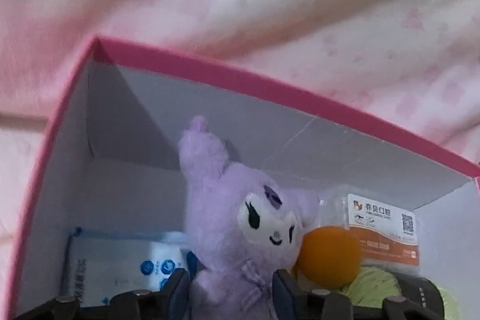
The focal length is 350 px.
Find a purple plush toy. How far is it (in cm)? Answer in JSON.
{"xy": [246, 253], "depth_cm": 16.3}
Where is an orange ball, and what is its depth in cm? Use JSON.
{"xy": [329, 255], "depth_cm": 20.4}
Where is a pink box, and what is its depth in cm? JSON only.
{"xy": [269, 83], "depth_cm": 15.9}
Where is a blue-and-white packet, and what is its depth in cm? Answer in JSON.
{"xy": [117, 267], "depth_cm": 18.0}
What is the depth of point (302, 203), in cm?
19.8
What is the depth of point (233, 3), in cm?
15.0
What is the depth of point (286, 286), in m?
0.121
